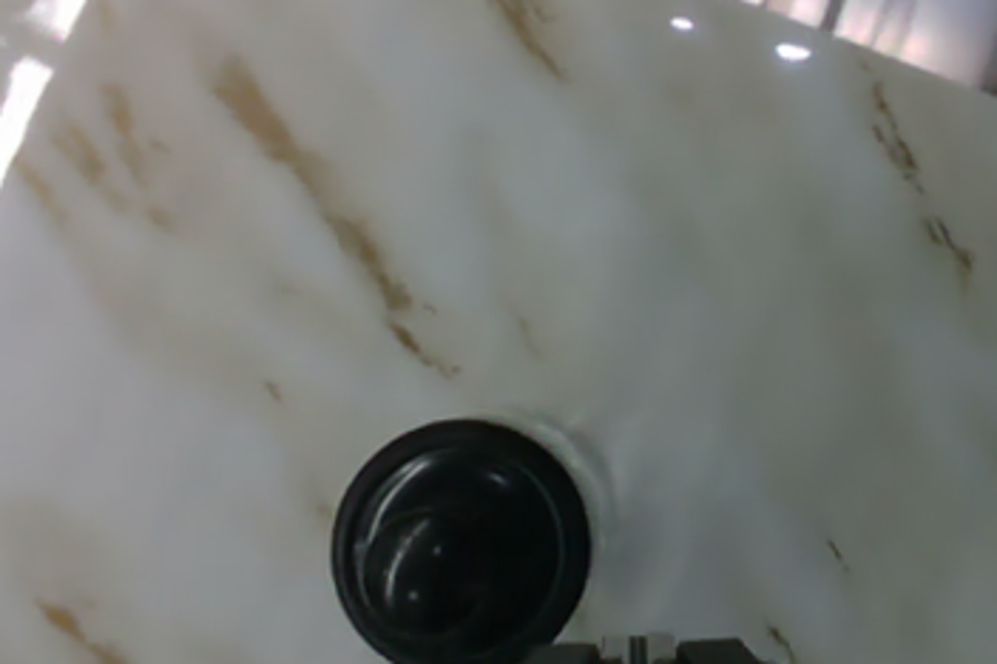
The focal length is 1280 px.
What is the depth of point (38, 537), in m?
0.43
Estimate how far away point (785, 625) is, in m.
0.43
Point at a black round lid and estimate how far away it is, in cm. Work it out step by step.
Location: (461, 534)
Edges: (333, 550), (589, 550)
Size in pixels = 589 − 333 = 256 px
True size ≈ 6.3 cm
Distance = focal length × true size ÷ size in pixels = 1280 × 6.3 ÷ 256 = 31.5 cm
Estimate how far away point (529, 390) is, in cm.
43.5
